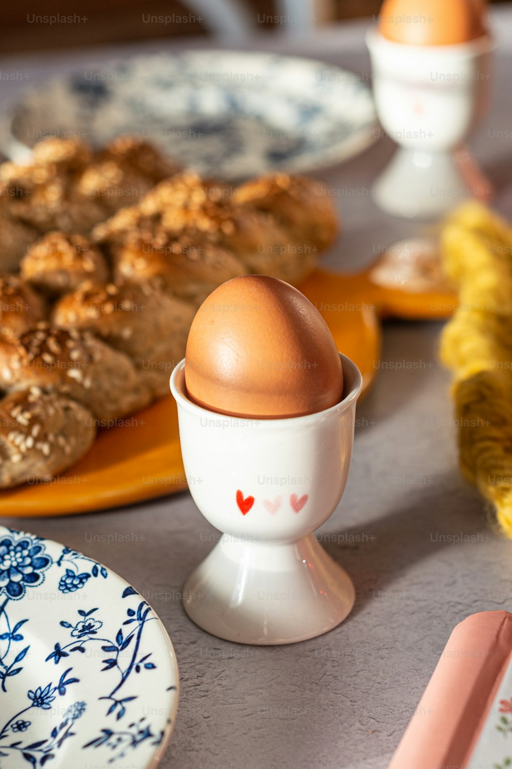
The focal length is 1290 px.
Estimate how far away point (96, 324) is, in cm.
46.7
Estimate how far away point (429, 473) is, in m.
0.450
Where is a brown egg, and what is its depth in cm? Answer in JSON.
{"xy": [261, 352], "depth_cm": 34.4}
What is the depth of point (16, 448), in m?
0.420
